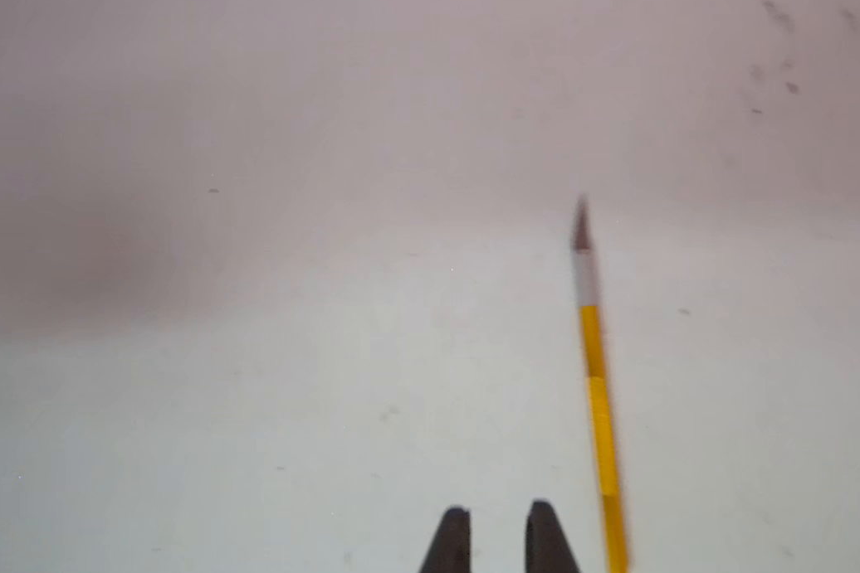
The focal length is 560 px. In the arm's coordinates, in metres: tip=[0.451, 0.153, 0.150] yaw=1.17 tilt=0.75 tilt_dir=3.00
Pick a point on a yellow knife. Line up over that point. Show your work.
Yellow knife: pixel (600, 402)
Spot straight below the gripper: (584, 445)
Gap right in the image: about 0.008 m
Gap up in the image: about 0.015 m
Image right, in the arm's axes = (cos(yaw), sin(yaw)) = (cos(1.17), sin(1.17)) = (0.390, 0.921)
Image up, in the arm's axes = (-sin(yaw), cos(yaw)) = (-0.921, 0.390)
Move = gap right * image right + gap up * image up = 0.008 * (0.390, 0.921) + 0.015 * (-0.921, 0.390) = (-0.011, 0.013) m
New position = tip + move = (0.451, 0.153) + (-0.011, 0.013) = (0.440, 0.166) m
Length of the move = sqrt((-0.011)^2 + 0.013^2) = 0.017 m
Already lined up (within 0.02 m)? 0.017 < 0.02, so yes
